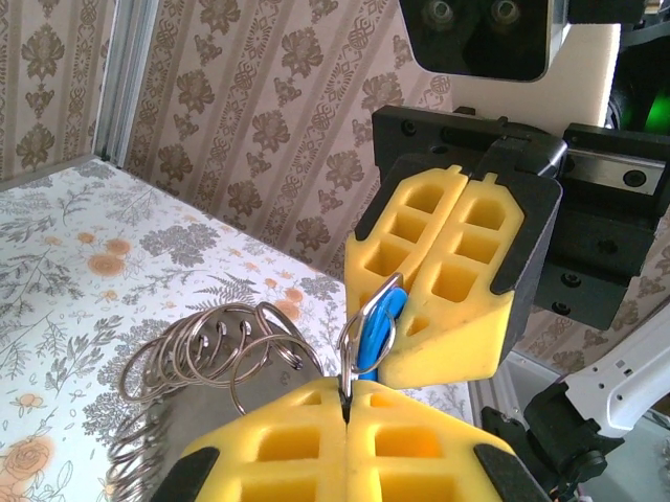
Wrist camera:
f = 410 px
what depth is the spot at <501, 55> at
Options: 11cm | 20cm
11cm
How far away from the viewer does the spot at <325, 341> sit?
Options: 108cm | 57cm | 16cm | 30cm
57cm
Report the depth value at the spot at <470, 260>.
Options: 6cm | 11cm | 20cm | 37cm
11cm
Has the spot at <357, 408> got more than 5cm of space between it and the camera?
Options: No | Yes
Yes
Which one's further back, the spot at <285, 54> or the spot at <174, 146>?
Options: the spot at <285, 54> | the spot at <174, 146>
the spot at <174, 146>
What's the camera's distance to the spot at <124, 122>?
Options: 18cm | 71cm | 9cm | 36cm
71cm
